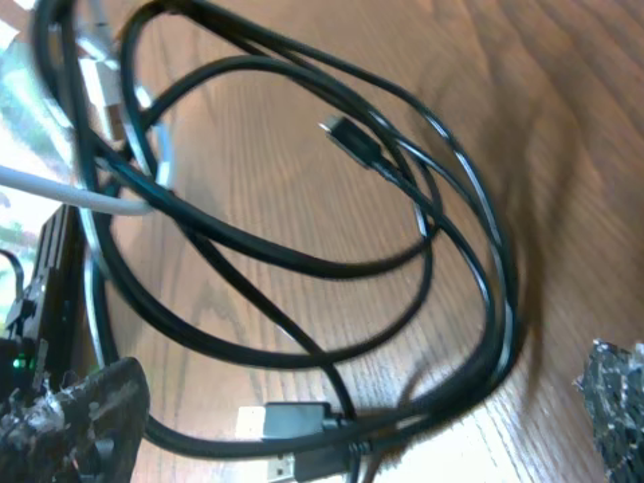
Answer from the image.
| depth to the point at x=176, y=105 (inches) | 17.9 |
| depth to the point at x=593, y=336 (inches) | 5.5 |
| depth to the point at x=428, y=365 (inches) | 6.9 |
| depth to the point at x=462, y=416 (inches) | 6.3 |
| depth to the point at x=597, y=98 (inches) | 6.7 |
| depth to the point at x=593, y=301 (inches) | 5.7 |
